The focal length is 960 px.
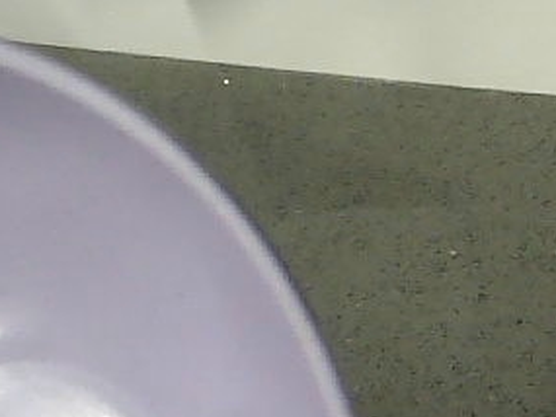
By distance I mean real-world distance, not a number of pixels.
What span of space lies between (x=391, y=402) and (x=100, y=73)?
40.9cm

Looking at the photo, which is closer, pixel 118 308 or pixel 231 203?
pixel 231 203

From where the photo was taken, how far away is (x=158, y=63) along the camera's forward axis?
0.78 metres

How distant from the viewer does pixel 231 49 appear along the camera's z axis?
73.8cm

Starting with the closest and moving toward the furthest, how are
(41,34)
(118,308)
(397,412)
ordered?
(118,308) < (397,412) < (41,34)

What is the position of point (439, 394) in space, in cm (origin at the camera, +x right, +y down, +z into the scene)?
(8.7, 10.0, 50.3)

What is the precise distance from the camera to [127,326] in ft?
0.50

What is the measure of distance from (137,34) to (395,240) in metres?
0.30

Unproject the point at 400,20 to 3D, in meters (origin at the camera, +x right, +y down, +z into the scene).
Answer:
(0.082, -0.125, 0.645)

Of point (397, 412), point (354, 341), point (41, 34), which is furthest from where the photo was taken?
point (41, 34)

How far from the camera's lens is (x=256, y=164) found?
0.67 m

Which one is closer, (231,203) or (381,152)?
(231,203)

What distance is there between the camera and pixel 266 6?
690mm

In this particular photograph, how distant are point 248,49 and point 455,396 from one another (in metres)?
0.34

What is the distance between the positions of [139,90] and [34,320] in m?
0.61

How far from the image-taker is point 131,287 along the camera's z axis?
14.9 cm

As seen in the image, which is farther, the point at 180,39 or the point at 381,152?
the point at 180,39

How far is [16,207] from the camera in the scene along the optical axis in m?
0.15

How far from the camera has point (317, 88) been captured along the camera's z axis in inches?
27.82

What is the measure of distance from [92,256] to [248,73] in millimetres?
601

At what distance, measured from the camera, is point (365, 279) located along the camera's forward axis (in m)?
0.57

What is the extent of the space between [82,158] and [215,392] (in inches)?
1.57

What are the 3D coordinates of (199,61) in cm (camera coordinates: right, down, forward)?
(-5.9, -11.3, 76.6)
